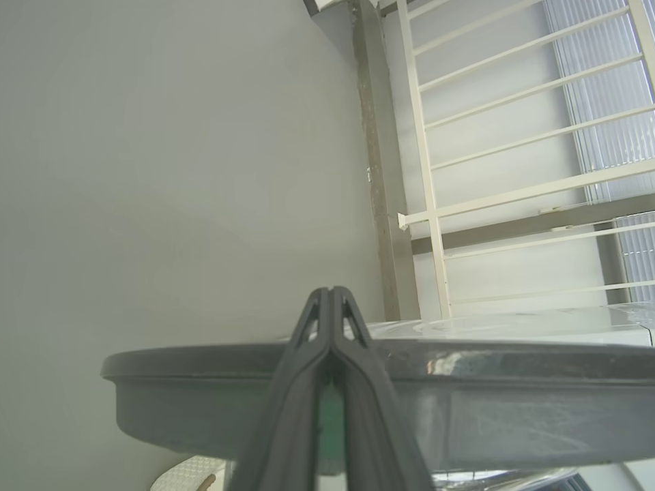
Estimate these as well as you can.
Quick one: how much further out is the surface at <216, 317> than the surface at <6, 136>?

216 millimetres

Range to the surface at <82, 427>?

452 millimetres

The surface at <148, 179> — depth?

572 millimetres

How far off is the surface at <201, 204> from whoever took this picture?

649 millimetres

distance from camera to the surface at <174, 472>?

511 millimetres

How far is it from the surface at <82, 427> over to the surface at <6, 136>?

400 millimetres

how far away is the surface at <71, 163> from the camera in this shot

483 millimetres

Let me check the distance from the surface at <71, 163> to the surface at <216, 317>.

343 millimetres

